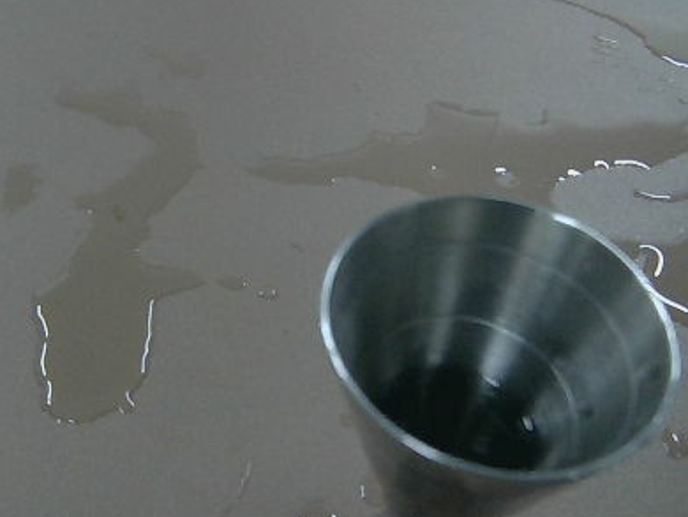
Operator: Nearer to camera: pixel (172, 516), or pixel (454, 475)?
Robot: pixel (454, 475)
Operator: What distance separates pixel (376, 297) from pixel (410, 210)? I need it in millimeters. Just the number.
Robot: 15
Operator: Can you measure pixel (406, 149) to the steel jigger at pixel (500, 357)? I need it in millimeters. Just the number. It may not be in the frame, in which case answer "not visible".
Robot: 182
